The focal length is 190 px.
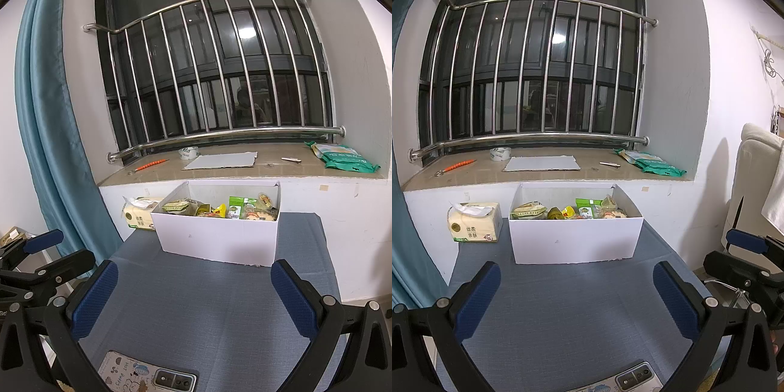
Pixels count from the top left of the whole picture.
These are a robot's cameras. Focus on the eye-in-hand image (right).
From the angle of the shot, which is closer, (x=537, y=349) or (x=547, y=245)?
(x=537, y=349)

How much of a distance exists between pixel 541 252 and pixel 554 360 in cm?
22.6

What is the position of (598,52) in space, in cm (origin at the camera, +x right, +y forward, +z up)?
(6.5, 77.0, 76.7)

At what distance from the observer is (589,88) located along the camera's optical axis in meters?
0.912

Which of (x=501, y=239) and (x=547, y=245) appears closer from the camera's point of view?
(x=547, y=245)

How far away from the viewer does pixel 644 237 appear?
52.5 centimetres

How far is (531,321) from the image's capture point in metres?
0.256

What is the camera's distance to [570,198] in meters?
0.557

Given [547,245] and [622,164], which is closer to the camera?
[547,245]

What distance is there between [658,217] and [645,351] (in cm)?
60.3

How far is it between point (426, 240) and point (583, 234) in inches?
23.74

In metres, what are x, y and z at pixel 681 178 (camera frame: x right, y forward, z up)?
(0.411, 0.742, 0.081)

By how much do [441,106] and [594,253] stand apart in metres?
1.046

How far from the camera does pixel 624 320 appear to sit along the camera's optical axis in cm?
27.6

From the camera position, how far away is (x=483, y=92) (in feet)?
2.419

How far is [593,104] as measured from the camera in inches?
34.95

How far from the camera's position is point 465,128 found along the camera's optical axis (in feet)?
2.530
